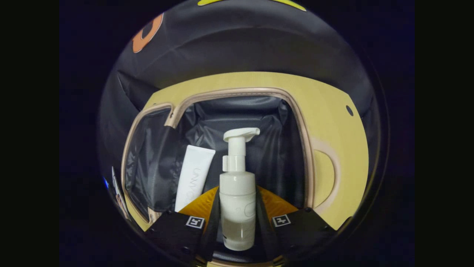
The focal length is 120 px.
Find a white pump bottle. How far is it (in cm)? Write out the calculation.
Position in the image: (237, 179)
Edge pixels: (219, 187), (255, 189)
Size in the image = √((255 − 219)² + (189 − 187)²) = 36 px
Physical size ≈ 3.5 cm
Depth = focal length × physical size / size in the image = 120 × 3.5 / 36 = 11.7 cm
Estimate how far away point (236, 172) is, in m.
0.11
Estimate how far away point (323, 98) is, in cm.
27.0
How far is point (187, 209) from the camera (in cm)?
8.6
